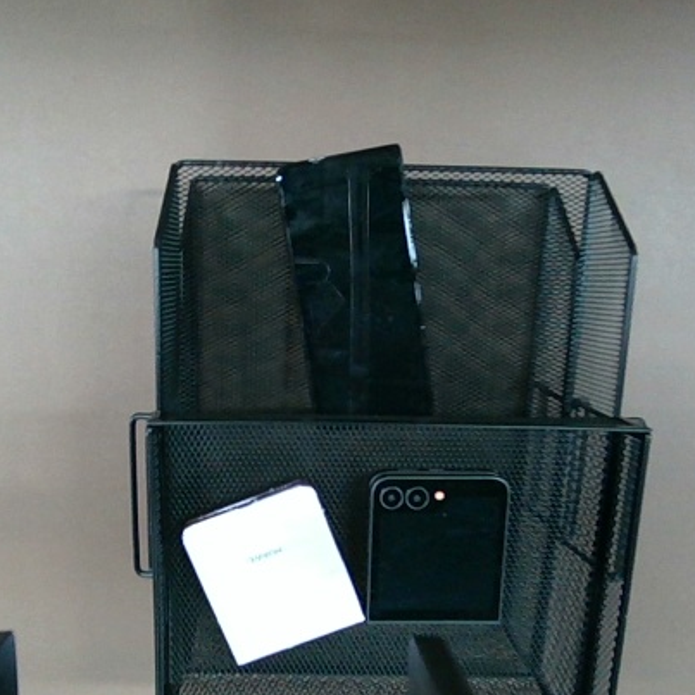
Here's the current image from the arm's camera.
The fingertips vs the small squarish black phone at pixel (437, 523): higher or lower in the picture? Lower.
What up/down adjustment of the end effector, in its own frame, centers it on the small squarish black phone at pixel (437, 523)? Down by 0.020 m.
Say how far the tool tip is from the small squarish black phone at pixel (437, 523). Approximately 0.208 m.
